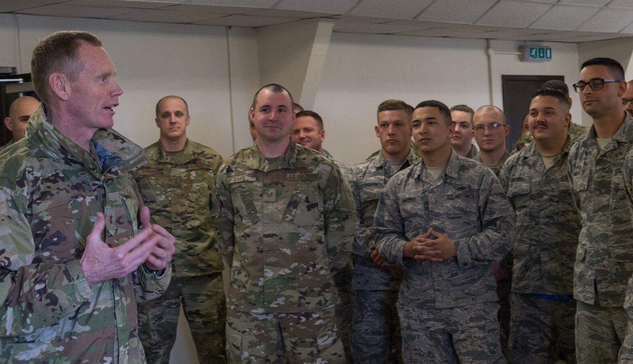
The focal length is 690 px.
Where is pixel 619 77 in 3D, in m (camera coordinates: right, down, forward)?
(1.51, -0.52, 3.34)

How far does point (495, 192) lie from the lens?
3.51 m

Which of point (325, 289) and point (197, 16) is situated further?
point (197, 16)

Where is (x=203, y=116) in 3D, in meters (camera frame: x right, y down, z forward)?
(-0.84, -0.49, 5.17)

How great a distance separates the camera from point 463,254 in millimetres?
3369

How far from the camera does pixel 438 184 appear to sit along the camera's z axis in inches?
141

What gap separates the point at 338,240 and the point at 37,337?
2007 millimetres

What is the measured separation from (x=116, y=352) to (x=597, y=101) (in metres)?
2.50

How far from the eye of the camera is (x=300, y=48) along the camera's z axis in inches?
201

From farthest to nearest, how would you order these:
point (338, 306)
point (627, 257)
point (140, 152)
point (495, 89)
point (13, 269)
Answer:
point (495, 89)
point (338, 306)
point (627, 257)
point (140, 152)
point (13, 269)

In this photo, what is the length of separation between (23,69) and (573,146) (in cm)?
343

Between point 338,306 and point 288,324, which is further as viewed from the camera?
point 338,306

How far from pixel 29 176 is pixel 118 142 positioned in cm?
33

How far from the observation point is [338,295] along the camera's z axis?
150 inches

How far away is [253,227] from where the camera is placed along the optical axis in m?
3.62

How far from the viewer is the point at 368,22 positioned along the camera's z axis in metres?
5.42

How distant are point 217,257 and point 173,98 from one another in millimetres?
1087

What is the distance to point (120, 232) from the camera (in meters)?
2.14

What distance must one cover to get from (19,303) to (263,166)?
1.95 metres

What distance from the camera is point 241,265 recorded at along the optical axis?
3636 mm

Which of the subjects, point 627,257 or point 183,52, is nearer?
point 627,257

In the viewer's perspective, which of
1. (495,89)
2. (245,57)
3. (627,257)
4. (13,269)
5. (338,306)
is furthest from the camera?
(495,89)

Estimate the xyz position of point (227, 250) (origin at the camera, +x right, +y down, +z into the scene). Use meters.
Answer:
(-0.49, 0.38, 3.82)
